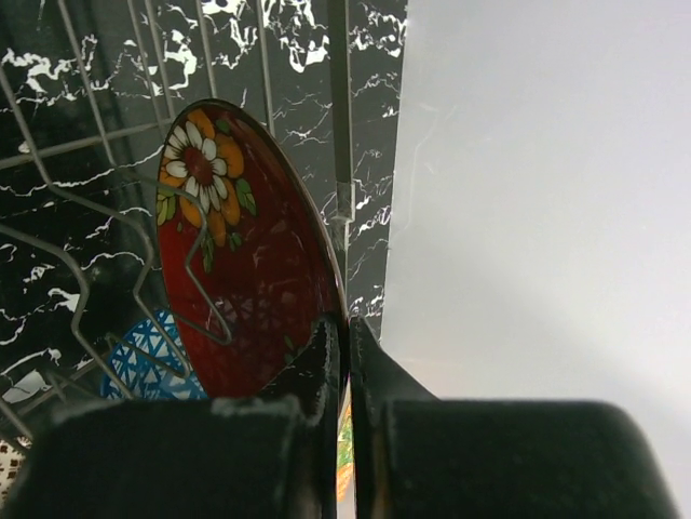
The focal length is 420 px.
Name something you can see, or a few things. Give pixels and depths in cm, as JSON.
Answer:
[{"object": "red floral plate", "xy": [232, 270], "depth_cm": 18.3}]

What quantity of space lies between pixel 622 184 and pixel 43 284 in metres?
0.495

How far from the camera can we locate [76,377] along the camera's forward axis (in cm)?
24.0

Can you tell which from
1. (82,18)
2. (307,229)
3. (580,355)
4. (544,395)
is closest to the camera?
(307,229)

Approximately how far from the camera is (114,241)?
0.788 ft

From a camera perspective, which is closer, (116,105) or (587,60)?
(116,105)

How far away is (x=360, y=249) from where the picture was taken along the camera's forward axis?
533mm

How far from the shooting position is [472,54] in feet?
1.502

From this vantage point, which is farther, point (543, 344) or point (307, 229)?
point (543, 344)

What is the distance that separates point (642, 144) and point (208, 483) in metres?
0.498

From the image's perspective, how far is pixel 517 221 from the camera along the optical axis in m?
0.501

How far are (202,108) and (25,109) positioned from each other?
8.8cm

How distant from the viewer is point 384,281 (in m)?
0.637

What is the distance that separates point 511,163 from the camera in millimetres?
481

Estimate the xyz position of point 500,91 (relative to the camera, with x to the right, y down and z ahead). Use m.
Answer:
(0.164, -0.188, 0.457)

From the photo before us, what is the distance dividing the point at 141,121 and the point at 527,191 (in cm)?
40.5

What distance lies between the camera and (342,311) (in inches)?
5.45

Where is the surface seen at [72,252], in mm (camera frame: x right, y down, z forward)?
(-146, -6, 221)
